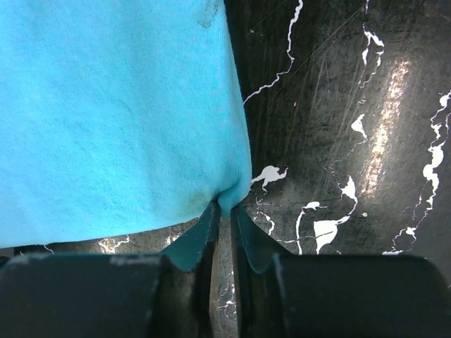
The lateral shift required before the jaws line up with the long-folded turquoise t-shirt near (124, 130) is 4.5 centimeters left.
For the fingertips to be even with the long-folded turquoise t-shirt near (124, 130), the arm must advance 1.3 centimeters.
